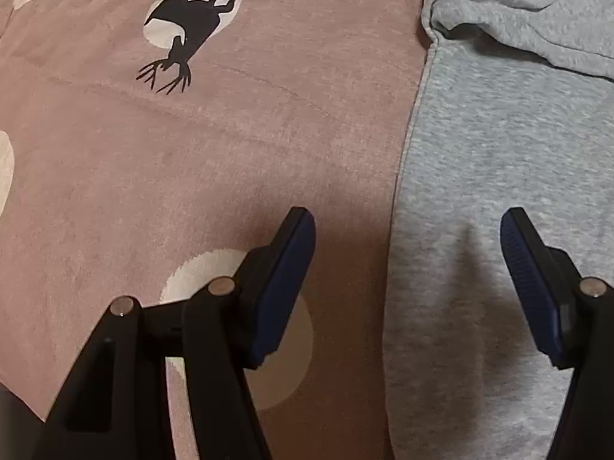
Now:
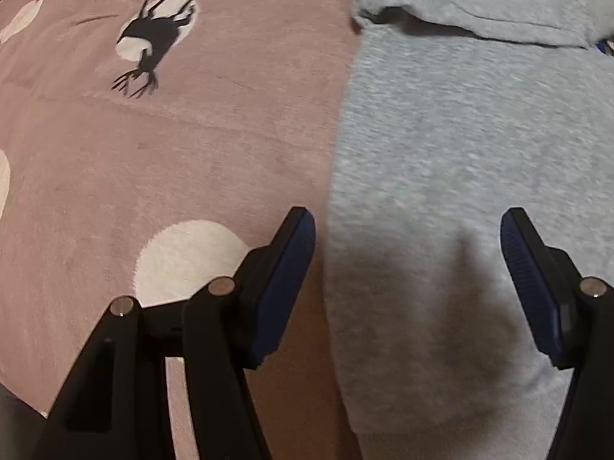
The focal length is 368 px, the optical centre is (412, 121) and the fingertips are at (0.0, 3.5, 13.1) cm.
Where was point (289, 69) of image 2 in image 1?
[348, 80]
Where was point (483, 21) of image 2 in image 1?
[557, 48]
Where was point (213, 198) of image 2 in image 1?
[255, 226]
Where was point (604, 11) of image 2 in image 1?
out of view
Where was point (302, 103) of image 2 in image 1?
[362, 122]
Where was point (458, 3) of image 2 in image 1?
[533, 25]
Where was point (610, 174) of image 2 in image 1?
out of view
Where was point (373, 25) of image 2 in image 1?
[445, 40]
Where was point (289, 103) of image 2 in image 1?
[347, 120]
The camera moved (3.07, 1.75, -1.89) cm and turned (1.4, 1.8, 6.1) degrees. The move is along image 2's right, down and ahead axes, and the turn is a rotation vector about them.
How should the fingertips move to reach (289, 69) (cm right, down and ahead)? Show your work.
In image 1: (348, 80)
Lens distortion: too large to triangulate
Depth by eye: about 20.4 cm
Right of the camera: about -7.2 cm
Down from the camera: about -3.0 cm
From the fingertips = (right, down, depth) - fingertips = (-7.2, -3.0, 20.4) - (0.0, 3.5, 13.1) = (-7.2, -6.5, 7.3) cm
Would closing now pinch that exact spot? no
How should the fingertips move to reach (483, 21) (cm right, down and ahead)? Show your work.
In image 1: (557, 48)
Lens distortion: too large to triangulate
Depth by eye: about 23.7 cm
Right of the camera: about 4.8 cm
Down from the camera: about -6.7 cm
From the fingertips = (right, down, depth) - fingertips = (4.8, -6.7, 23.7) - (0.0, 3.5, 13.1) = (4.8, -10.2, 10.6) cm
Would closing now pinch that exact spot? no
